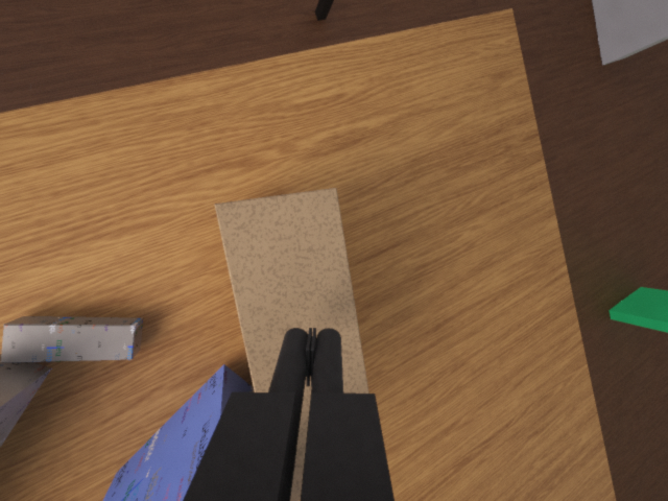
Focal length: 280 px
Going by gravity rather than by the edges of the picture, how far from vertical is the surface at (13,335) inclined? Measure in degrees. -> 90°
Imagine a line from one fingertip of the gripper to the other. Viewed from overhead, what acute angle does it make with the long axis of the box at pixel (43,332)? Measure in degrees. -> 6°
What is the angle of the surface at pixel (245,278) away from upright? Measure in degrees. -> 90°
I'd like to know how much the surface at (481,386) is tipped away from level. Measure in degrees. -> 0°
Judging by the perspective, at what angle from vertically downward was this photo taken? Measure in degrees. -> 20°
